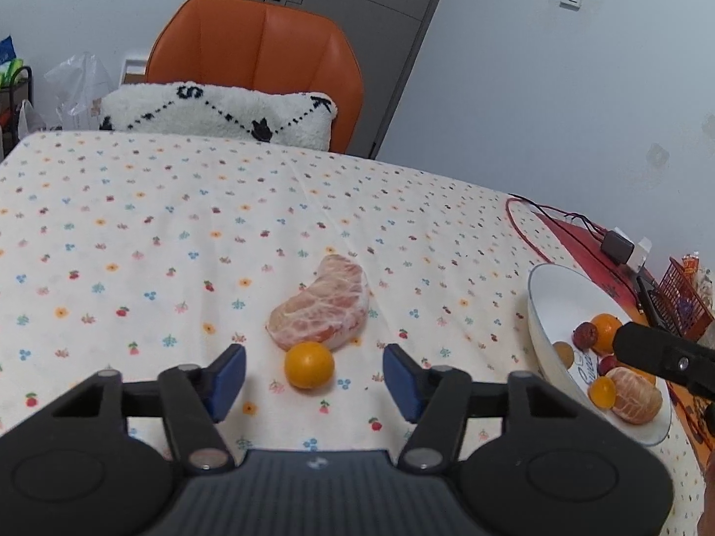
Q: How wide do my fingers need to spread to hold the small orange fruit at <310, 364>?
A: Approximately 2.5 cm.
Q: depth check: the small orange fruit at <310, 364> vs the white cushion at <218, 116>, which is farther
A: It's the white cushion.
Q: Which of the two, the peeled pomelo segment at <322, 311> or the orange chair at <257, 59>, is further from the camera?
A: Probably the orange chair.
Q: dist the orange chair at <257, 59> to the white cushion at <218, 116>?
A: About 22.1 cm, straight-line.
